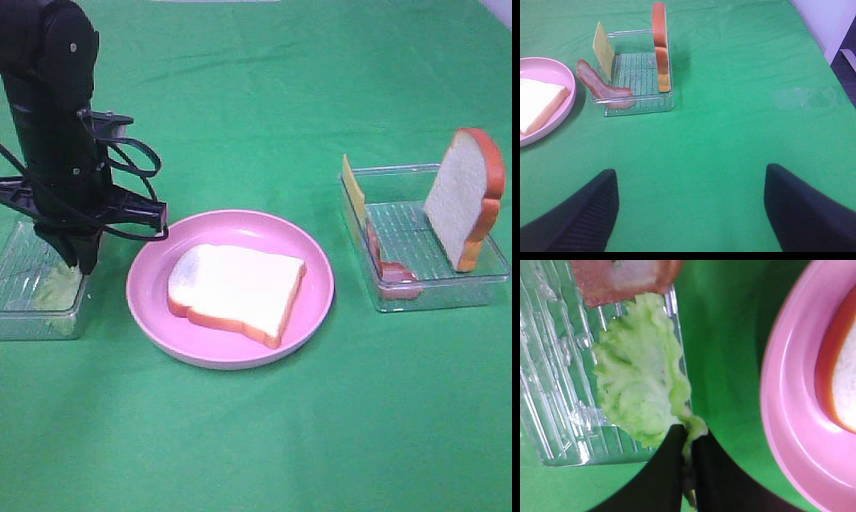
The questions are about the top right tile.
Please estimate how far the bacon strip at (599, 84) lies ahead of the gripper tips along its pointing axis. 0.336 m
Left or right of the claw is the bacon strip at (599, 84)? Left
